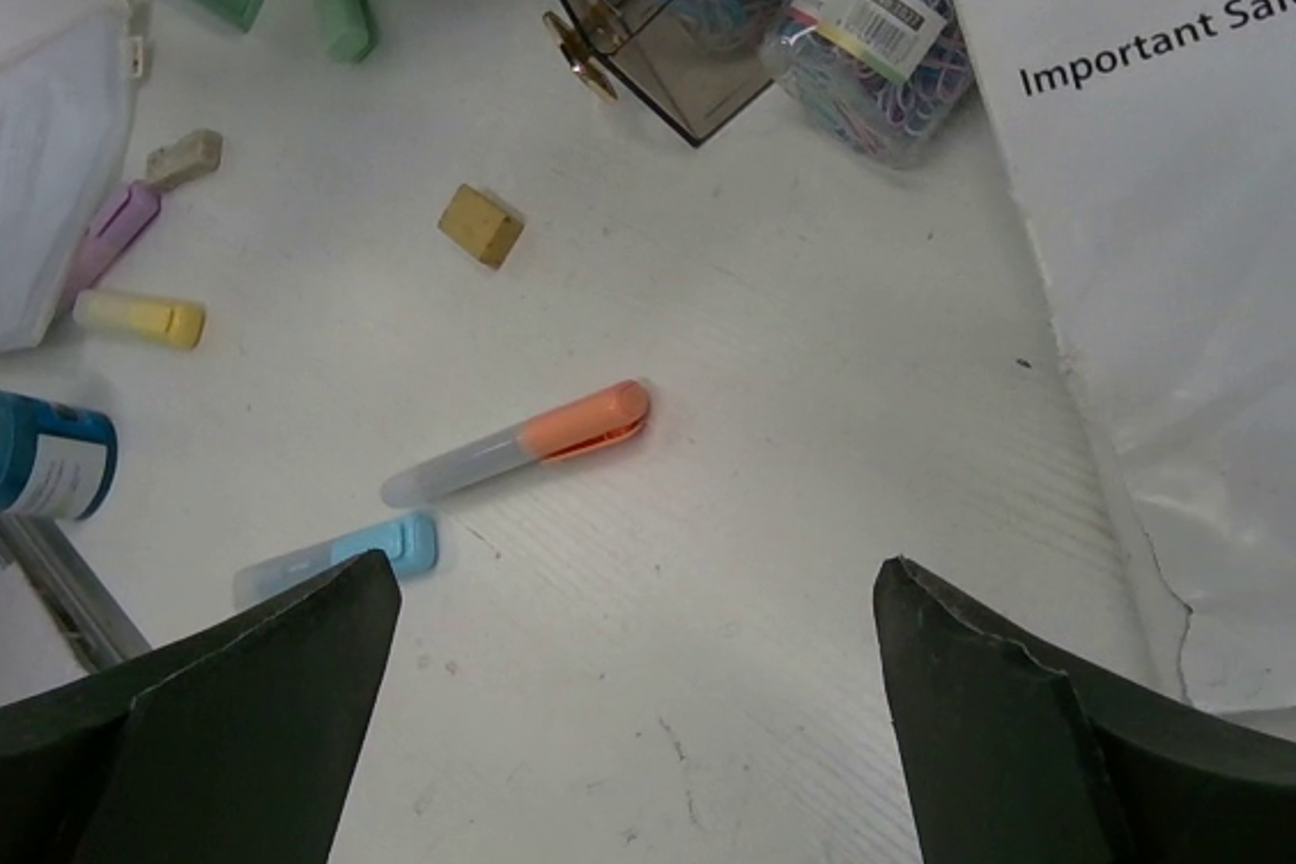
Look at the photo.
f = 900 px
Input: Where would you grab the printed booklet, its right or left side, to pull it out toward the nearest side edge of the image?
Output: right
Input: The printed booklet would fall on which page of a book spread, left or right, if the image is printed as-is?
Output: right
